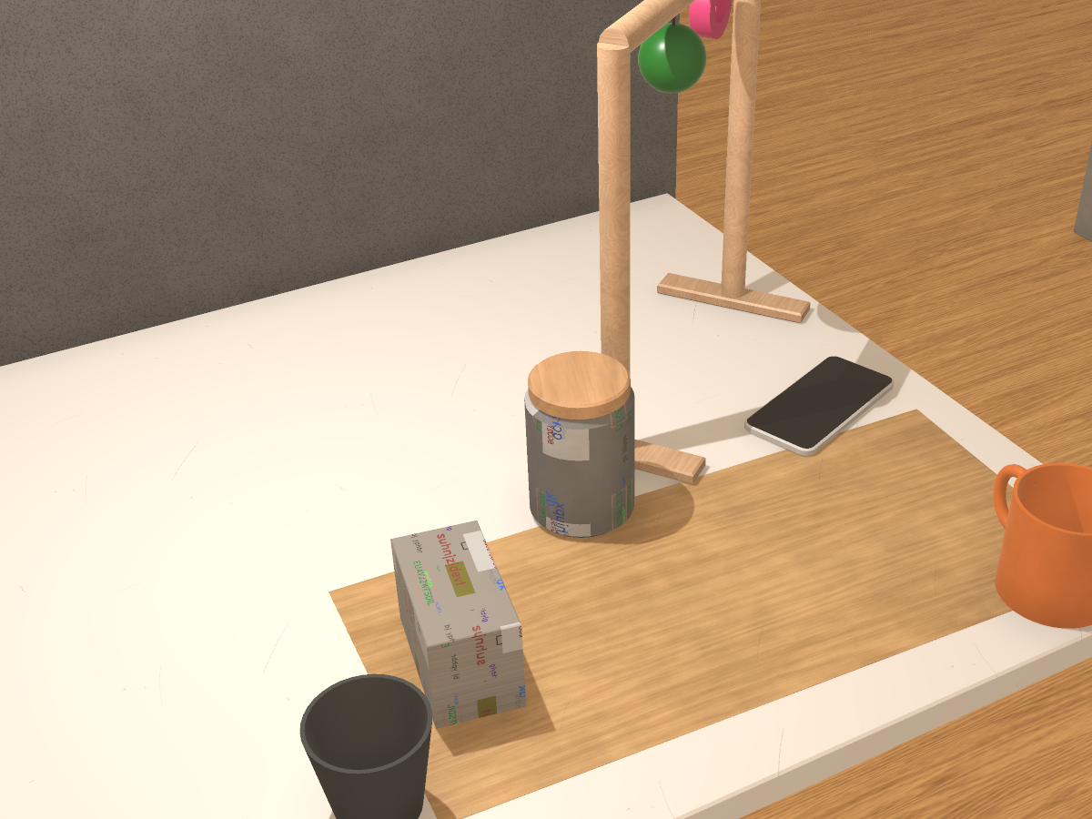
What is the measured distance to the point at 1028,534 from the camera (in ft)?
3.311

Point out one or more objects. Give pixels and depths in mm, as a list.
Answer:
- ball [672,58]: 1110 mm
- mug [1042,551]: 1005 mm

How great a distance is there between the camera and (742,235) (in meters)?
1.395

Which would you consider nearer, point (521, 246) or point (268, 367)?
point (268, 367)

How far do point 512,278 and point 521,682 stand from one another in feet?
2.097

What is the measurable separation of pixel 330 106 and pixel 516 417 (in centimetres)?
39.7

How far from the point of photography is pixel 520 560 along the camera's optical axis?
111.9cm

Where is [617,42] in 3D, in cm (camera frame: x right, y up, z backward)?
(5.3, 27.3, -101.9)

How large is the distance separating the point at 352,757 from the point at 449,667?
0.289 feet

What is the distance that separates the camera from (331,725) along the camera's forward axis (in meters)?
0.904

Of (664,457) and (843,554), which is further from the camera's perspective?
(664,457)

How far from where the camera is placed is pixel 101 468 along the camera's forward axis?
48.98 inches

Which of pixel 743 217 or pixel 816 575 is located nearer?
pixel 816 575

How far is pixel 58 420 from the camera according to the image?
131.0cm

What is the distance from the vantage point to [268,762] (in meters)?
0.952

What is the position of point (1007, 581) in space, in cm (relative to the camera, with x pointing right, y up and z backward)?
(35.3, -13.1, -104.8)

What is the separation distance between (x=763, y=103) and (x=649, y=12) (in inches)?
117.98

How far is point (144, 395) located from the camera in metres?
1.342
